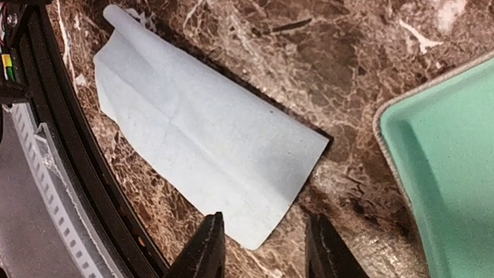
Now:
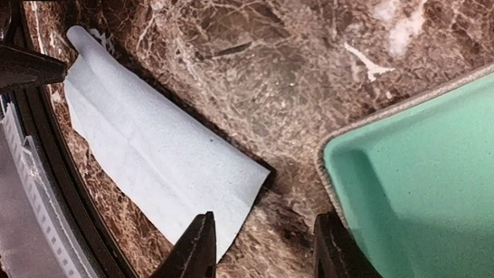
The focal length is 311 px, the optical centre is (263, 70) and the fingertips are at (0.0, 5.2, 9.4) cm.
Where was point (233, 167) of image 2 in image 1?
[293, 137]
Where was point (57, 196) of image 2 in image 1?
[74, 184]
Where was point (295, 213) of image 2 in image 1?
[351, 179]
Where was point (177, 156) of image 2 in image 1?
[234, 129]
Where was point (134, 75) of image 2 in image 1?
[182, 51]
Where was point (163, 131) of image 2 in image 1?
[219, 104]
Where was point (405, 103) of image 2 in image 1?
[450, 73]
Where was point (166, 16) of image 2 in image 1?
out of view
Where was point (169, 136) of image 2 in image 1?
[226, 109]
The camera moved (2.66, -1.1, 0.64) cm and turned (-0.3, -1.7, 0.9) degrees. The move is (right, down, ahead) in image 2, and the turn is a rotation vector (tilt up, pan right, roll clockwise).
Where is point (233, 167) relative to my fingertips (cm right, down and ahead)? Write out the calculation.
In image 1: (293, 137)
Lens distortion: small
Without the rotation = (293, 137) rotated by (0.3, 1.7, -0.9) degrees = (303, 135)
Disparity in x = 303 − 233 = 70 px
Pixels from centre = 303 − 263 = 40 px
Depth = (focal length × move right − pixels from centre × move ahead) ÷ disparity = (311 × 2.66 − 40 × 0.64) ÷ 70 = (827.26 − 25.6) ÷ 70 = 801.66 ÷ 70 = 11.5 cm
Right of the camera ≈ -1.2 cm
Down from the camera ≈ 3.7 cm
Offset = (right, down, depth) − fingertips = (-1.2, 3.7, 11.5) − (0.0, 5.2, 9.4) = (-1.2, -1.5, 2.1) cm
If I closed now, would that point be between the fingertips? no
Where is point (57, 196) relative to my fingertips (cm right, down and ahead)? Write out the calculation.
In image 1: (74, 184)
Lens distortion: too large to triangulate
Depth by eye ≈ 19.4 cm
Right of the camera ≈ -16.3 cm
Down from the camera ≈ 9.9 cm
Offset = (right, down, depth) − fingertips = (-16.3, 9.9, 19.4) − (0.0, 5.2, 9.4) = (-16.3, 4.7, 10.0) cm
If I closed now, would that point be between the fingertips? no
